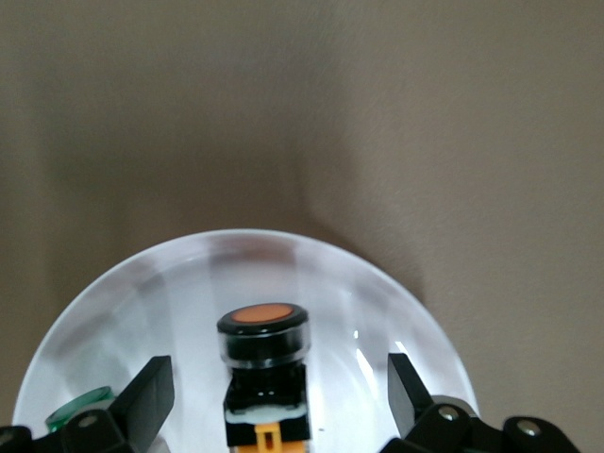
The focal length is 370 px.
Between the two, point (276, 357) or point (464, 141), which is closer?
point (276, 357)

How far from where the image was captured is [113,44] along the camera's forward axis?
14.5 cm

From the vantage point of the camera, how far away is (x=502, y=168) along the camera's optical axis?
0.150 meters

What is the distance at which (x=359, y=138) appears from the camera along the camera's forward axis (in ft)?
0.488

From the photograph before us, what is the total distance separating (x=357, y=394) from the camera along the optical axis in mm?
145

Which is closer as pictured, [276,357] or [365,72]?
[276,357]

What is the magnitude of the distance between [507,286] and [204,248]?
0.412 feet

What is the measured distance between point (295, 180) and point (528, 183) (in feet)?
0.318

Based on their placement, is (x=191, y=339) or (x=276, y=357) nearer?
(x=276, y=357)

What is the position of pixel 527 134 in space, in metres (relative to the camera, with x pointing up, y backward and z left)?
(0.039, -0.150, -0.092)

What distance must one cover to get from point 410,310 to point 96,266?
0.127 metres

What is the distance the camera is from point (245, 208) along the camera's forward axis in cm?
14.9

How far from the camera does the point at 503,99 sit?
0.149m

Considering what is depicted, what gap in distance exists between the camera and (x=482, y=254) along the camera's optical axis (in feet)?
0.501

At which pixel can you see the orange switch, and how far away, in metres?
(263, 372), 0.121 metres

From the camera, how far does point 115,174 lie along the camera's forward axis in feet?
0.485

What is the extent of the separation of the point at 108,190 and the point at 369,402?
5.38 inches

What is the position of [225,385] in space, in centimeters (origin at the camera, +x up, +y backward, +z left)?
(-6.4, -14.8, 3.2)
